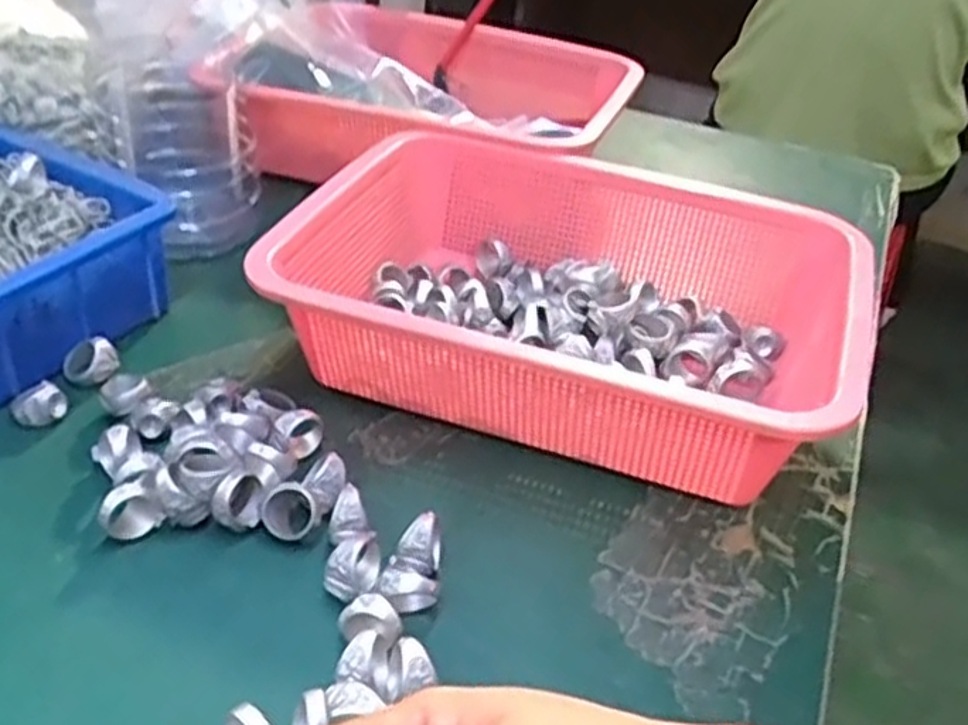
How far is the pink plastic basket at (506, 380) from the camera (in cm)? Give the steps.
Endpoints: (253, 242), (866, 396)
Physical size ≈ 35.5 cm
Apparent size = √((866 − 253)² + (396 − 242)²) = 632 px
Focal length ≈ 940 px
Distance = focal length × physical size ÷ apparent size = 940 × 35.5 ÷ 632 = 52.8 cm
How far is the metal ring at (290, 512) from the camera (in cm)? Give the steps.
Endpoints: (290, 481), (290, 542)
Physical size ≈ 2.7 cm
Apparent size = 542 − 481 = 61 px
Distance = focal length × physical size ÷ apparent size = 940 × 2.7 ÷ 61 = 41.6 cm
